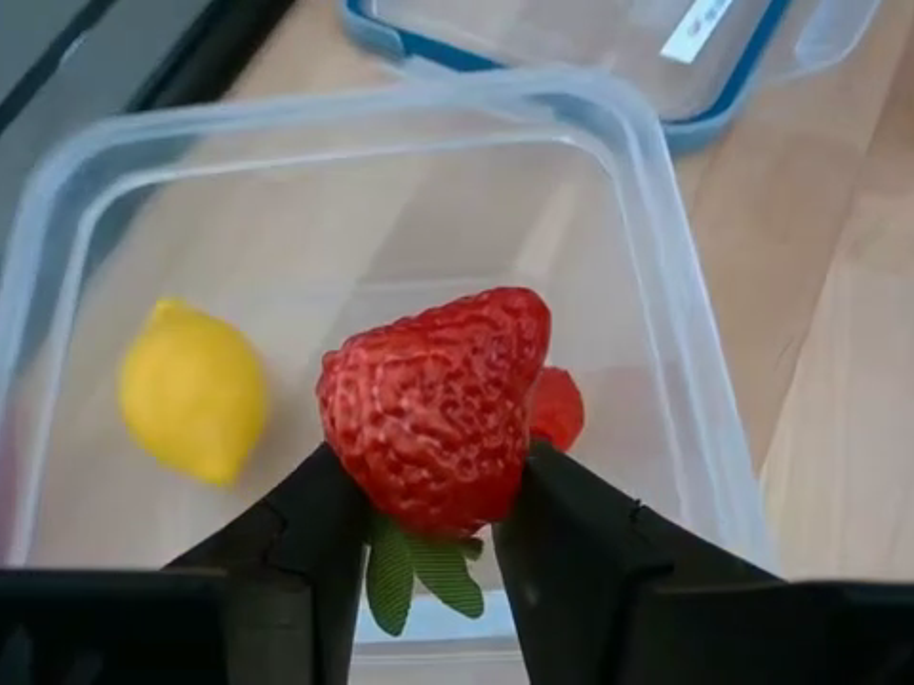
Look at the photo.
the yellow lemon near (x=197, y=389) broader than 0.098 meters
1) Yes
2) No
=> 2)
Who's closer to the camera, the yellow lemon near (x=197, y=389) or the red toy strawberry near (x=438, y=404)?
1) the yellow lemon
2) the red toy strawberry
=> 2)
